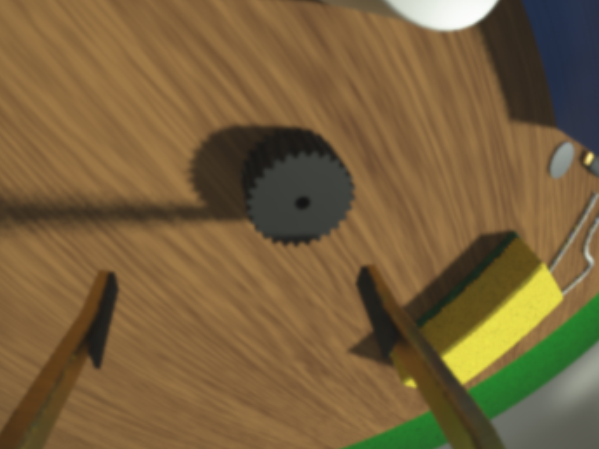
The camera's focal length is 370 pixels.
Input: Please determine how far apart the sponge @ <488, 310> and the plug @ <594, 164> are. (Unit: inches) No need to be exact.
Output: 5 in.
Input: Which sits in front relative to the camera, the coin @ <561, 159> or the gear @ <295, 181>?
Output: The gear.
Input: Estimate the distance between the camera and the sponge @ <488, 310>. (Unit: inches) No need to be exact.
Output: 8 in.
